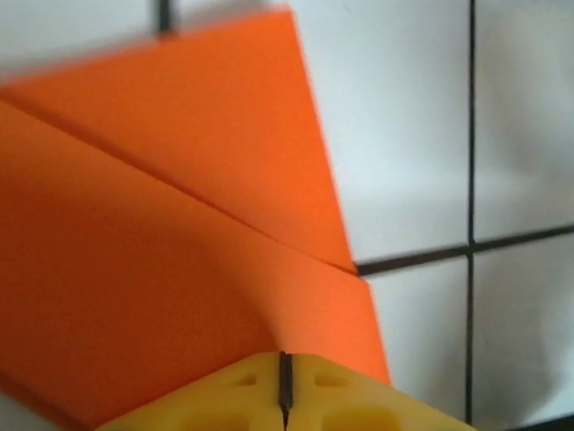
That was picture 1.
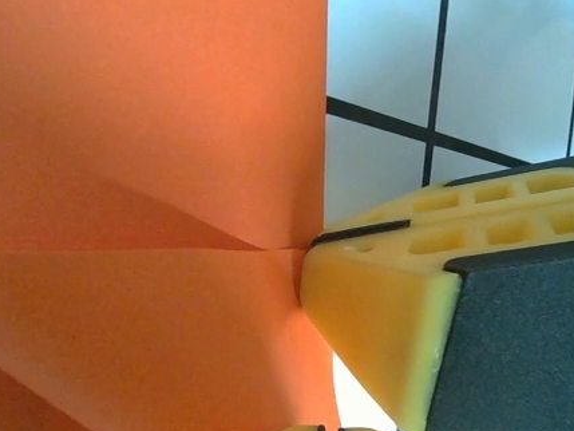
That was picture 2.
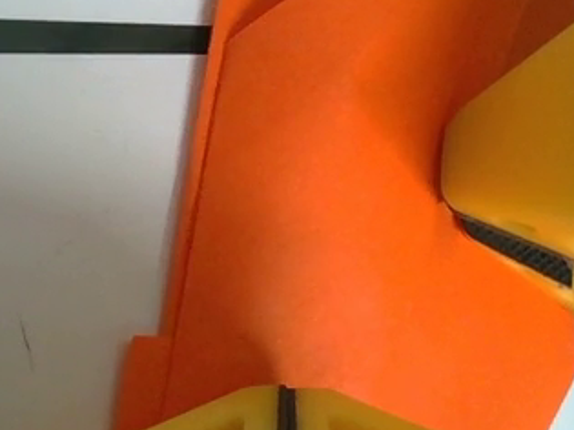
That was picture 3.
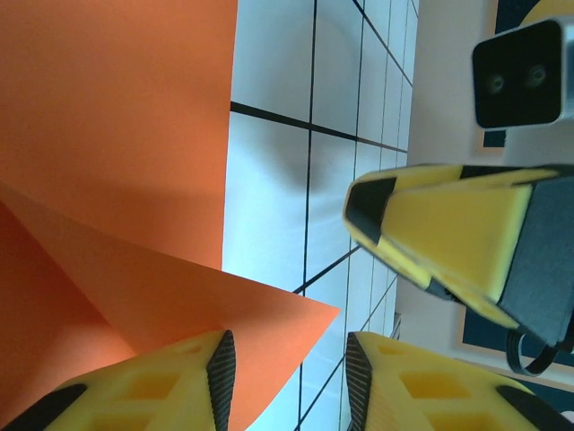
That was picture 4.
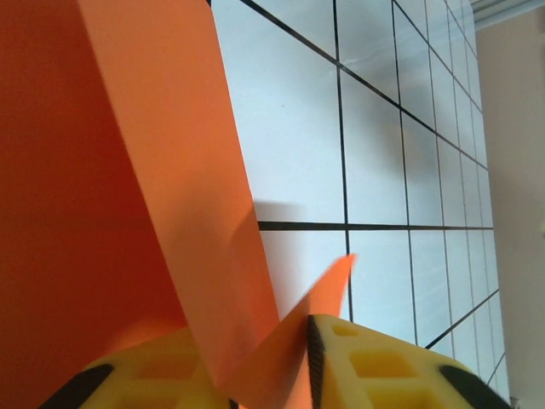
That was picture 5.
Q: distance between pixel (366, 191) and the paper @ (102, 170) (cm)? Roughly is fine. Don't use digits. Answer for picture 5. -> seventeen centimetres
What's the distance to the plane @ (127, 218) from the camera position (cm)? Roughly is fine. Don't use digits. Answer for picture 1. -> seven centimetres
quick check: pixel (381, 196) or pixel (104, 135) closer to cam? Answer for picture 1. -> pixel (104, 135)
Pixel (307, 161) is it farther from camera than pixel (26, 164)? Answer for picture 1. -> yes
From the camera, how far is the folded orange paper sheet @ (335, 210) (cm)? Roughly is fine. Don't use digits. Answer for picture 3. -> eleven centimetres
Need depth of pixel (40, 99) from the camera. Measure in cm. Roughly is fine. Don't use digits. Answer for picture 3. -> eight centimetres
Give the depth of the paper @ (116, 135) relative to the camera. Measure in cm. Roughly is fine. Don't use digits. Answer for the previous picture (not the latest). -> ten centimetres
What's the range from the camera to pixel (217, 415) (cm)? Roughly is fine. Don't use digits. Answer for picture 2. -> ten centimetres
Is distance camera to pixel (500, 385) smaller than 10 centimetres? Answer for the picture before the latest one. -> yes
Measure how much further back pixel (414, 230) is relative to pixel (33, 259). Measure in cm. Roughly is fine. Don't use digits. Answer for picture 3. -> four centimetres
